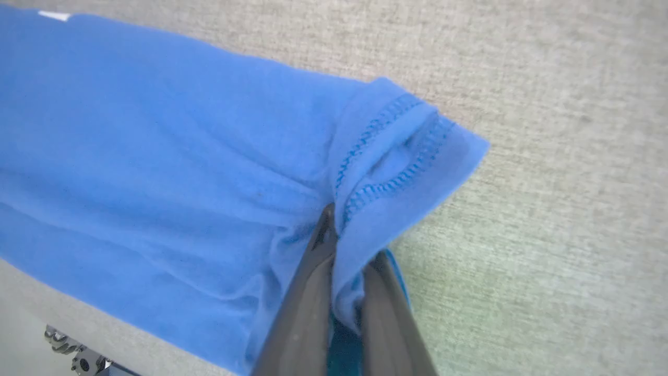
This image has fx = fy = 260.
**Need to know if point x=569, y=127 is further from the camera than point x=165, y=355.**
nope

**Can you estimate how far point x=184, y=43 is from point x=182, y=269 in cm?**
9.5 cm

**how about point x=184, y=43, is it farther than 5 cm from the camera**
yep

**How far is point x=182, y=269 from where the picture was taken in cm?**
11.4 cm

